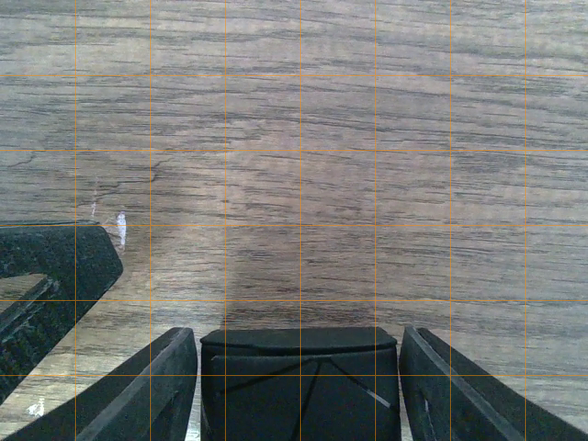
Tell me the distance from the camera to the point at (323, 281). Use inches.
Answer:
It's about 4.7 inches away.
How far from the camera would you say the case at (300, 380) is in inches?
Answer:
Maybe 3.2 inches.
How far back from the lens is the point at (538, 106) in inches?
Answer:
I'd estimate 4.9 inches.
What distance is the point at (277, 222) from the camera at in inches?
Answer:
About 4.8 inches from the camera.
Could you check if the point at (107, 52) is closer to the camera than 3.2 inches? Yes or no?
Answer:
No.
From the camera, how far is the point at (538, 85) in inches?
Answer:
About 5.0 inches from the camera.
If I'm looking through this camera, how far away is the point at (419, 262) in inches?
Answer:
Its depth is about 4.7 inches.
